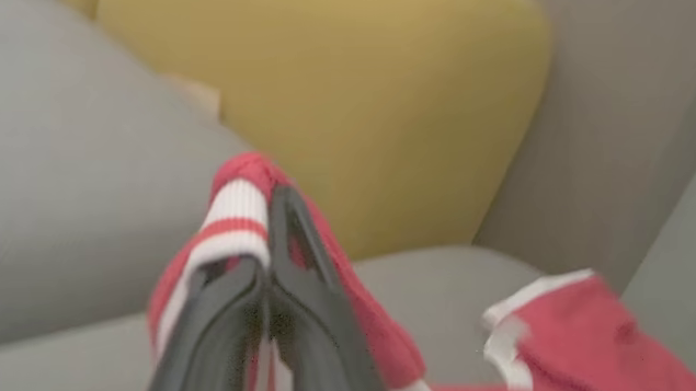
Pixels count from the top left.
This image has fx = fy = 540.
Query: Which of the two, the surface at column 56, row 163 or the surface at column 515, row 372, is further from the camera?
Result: surface at column 56, row 163
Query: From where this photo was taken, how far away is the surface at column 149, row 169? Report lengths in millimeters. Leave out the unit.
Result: 621
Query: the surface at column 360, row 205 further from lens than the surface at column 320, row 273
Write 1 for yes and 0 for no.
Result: 1
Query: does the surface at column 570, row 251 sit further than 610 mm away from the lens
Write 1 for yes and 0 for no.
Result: 1
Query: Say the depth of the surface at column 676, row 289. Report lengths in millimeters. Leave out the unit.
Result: 1038
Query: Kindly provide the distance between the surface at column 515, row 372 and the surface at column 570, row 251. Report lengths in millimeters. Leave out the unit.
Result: 480
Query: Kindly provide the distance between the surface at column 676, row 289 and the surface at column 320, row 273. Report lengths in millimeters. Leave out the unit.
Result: 1123
